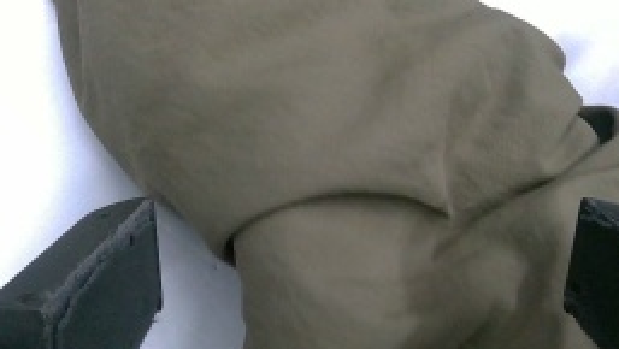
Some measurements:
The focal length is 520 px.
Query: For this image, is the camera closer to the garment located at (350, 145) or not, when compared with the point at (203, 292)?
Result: yes
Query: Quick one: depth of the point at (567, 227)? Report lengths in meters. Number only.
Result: 0.112
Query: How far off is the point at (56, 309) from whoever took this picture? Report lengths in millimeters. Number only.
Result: 63
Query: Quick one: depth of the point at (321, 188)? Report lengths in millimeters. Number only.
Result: 109
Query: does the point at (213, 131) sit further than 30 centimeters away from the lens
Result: no
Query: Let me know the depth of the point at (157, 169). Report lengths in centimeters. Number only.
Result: 13.3
